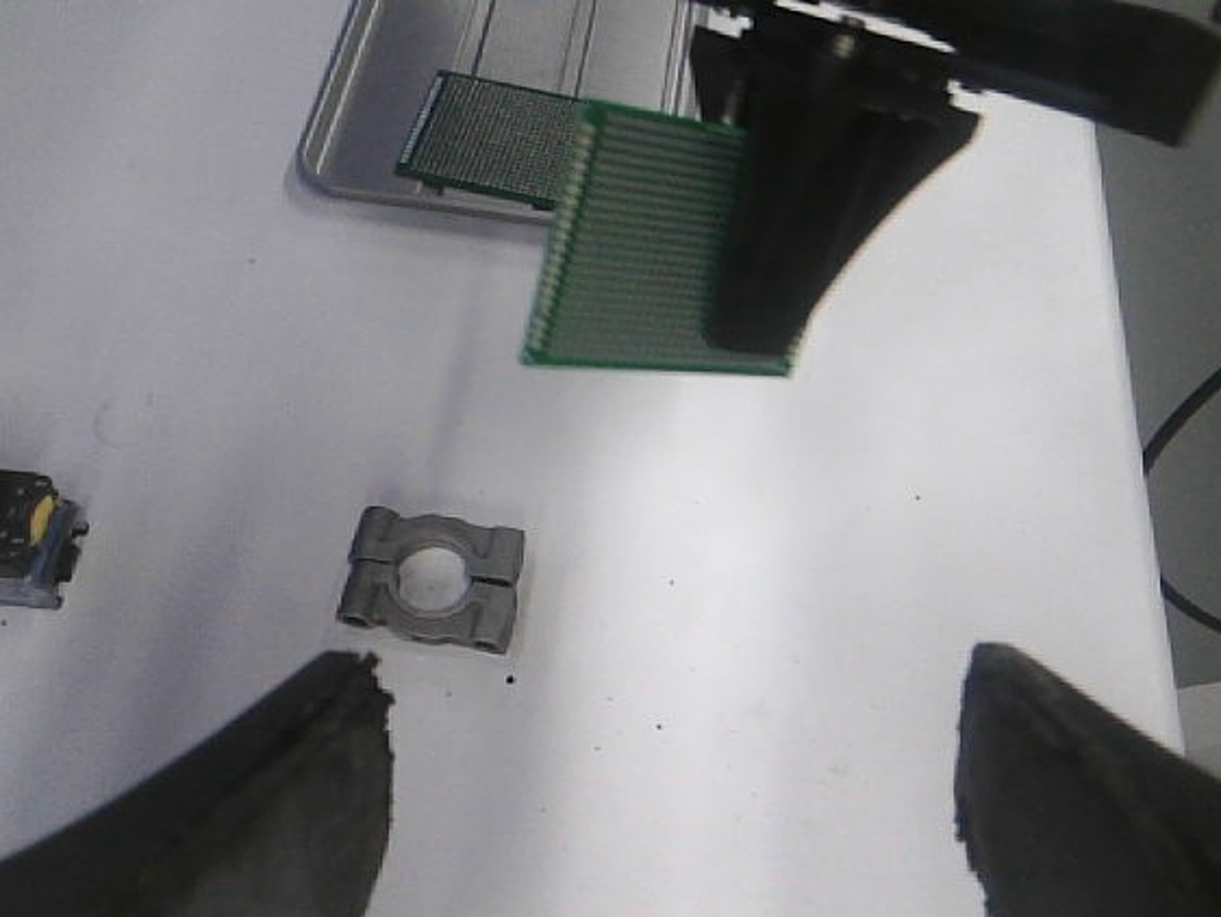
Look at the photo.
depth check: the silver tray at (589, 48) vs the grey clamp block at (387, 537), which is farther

the silver tray

